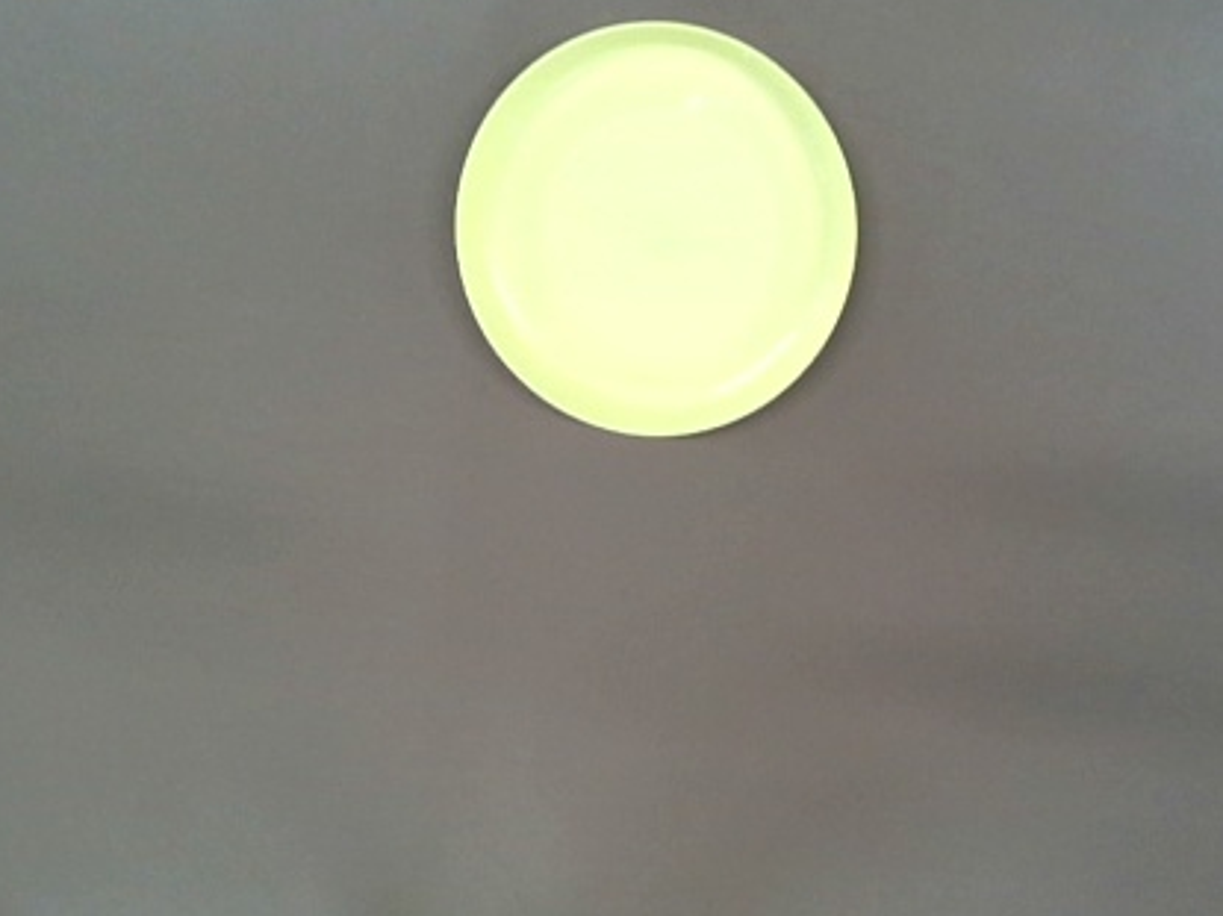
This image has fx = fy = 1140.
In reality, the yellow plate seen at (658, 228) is 18.6 centimetres wide.
